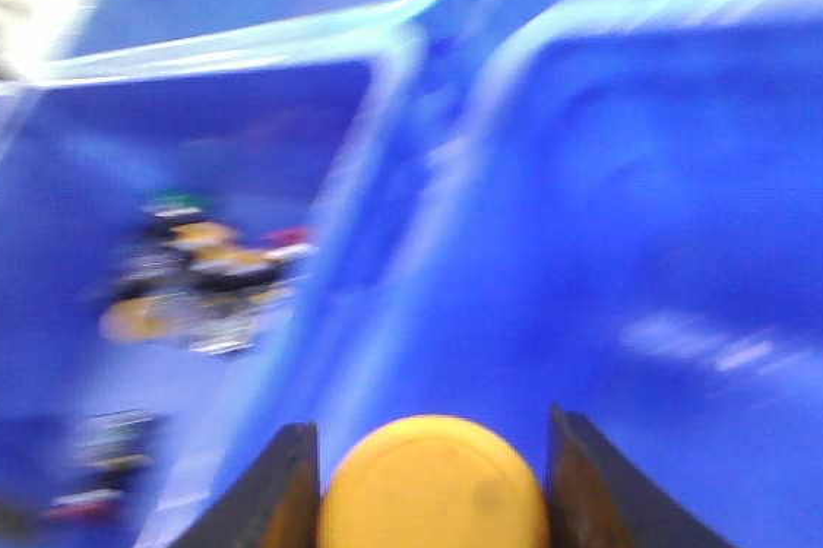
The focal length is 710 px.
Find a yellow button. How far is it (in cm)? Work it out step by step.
Location: (434, 542)
Opposite edges: (319, 530), (547, 530)
Apparent size = 547 - 319 = 228 px
True size ~ 3.3 cm
Distance from the camera = focal length * true size / apparent size = 710 * 3.3 / 228 = 10.3 cm
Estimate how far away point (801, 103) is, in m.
0.225
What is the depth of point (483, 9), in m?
0.324
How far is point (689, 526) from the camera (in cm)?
8.1
